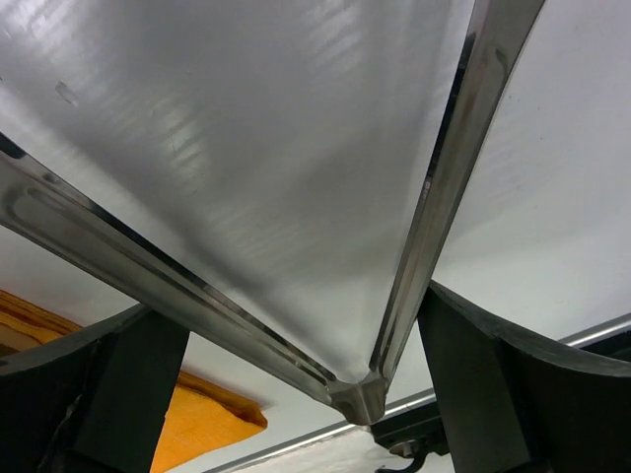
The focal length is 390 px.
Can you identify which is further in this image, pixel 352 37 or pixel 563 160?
pixel 563 160

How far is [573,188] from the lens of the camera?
143 mm

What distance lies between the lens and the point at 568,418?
2.34 inches

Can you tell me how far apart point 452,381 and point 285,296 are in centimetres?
7.3

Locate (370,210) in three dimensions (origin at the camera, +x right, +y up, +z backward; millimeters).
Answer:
(18, 10, -135)

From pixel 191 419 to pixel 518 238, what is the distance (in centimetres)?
18.3

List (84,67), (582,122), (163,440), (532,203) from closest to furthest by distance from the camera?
(84,67) → (582,122) → (532,203) → (163,440)

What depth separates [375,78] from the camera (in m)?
0.10

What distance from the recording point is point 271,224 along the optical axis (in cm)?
13.2

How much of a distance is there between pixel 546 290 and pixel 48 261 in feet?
0.69

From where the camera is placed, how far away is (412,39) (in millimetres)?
98

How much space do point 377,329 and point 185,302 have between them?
99 mm

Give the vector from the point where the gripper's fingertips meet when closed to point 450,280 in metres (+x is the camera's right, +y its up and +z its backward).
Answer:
(0.063, 0.001, -0.021)

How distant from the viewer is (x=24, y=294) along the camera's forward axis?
0.450ft

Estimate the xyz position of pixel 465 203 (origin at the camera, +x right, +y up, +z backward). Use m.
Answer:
(0.053, 0.013, -0.140)

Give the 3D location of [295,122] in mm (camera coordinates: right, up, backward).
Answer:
(-6, 33, -109)

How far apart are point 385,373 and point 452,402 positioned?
70 millimetres

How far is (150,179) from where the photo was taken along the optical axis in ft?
0.37

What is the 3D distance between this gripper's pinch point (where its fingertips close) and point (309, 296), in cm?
1.3

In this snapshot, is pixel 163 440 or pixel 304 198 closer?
pixel 304 198

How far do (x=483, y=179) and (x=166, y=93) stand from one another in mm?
103

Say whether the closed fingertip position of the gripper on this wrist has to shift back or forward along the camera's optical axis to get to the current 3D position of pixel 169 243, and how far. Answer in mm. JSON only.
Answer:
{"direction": "back", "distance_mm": 18}

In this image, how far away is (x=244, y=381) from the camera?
205mm

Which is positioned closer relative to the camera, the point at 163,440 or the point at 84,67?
the point at 84,67

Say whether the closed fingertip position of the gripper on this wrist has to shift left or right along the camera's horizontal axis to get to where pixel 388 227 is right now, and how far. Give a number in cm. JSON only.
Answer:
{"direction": "right", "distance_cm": 3.1}

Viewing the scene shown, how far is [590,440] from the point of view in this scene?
58mm

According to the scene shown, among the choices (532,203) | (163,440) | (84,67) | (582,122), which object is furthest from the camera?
(163,440)
